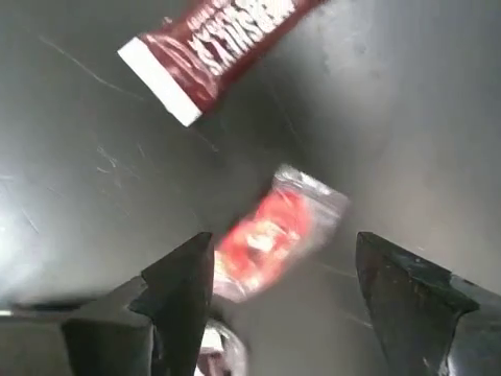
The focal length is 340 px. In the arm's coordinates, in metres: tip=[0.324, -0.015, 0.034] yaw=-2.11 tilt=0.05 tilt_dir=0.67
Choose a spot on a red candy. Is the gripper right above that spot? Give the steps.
Red candy: pixel (267, 242)
Spot straight below the gripper: (282, 217)
Error right in the image ≈ -0.006 m
Error up in the image ≈ -0.010 m
Image right, in the arm's axes = (cos(yaw), sin(yaw)) = (cos(-2.11), sin(-2.11)) = (-0.513, -0.858)
Image up, in the arm's axes = (-sin(yaw), cos(yaw)) = (0.858, -0.513)
Move = error right * image right + error up * image up = -0.006 * (-0.513, -0.858) + (-0.010) * (0.858, -0.513) = (-0.006, 0.010) m
New position = tip + move = (0.324, -0.015) + (-0.006, 0.010) = (0.318, -0.005) m
Distance to move = sqrt((-0.006)^2 + 0.010^2) = 0.012 m
Lined up (within 0.02 m)? 0.012 < 0.02, so yes
